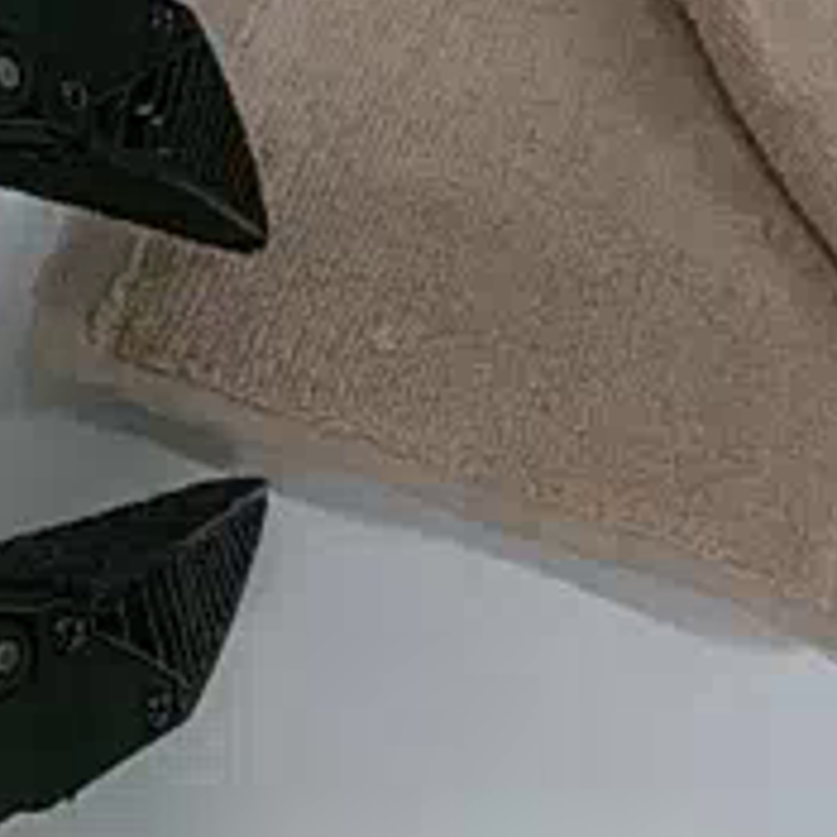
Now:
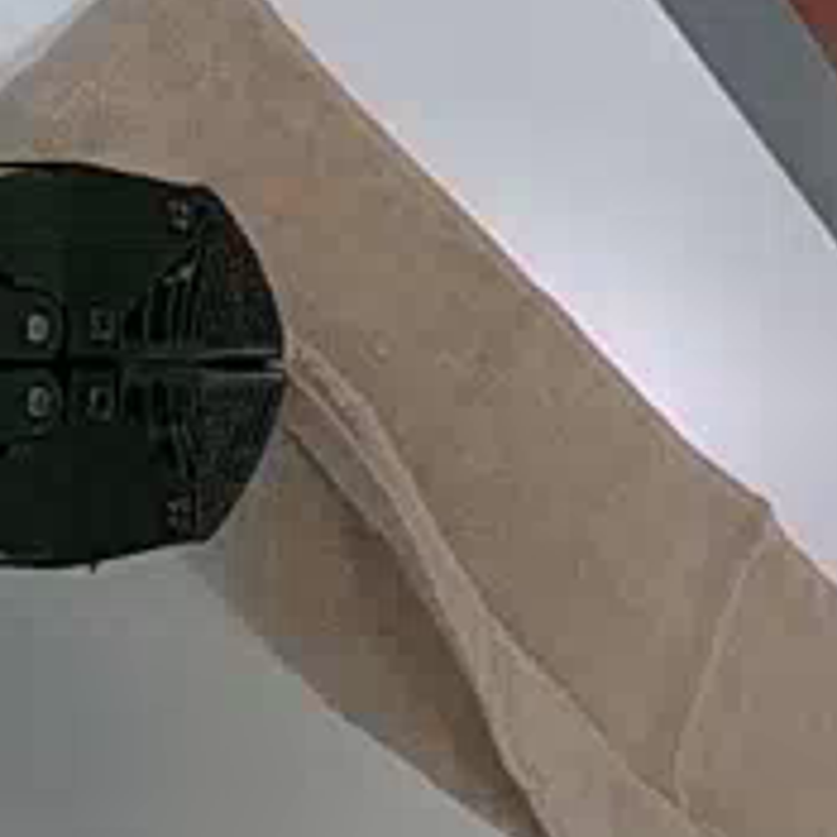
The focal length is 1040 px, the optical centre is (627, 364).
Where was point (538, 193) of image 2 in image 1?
out of view
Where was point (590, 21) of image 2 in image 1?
out of view
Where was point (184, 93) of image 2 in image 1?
out of view
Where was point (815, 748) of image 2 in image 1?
out of view
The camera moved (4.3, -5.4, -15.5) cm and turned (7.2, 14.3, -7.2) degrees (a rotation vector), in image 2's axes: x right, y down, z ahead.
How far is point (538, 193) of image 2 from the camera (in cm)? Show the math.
Match in image 1: out of view, so can't triangulate
Depth by eye ~ 49.8 cm
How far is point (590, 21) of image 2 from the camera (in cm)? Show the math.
Match in image 1: out of view, so can't triangulate
Depth by eye ~ 54.5 cm
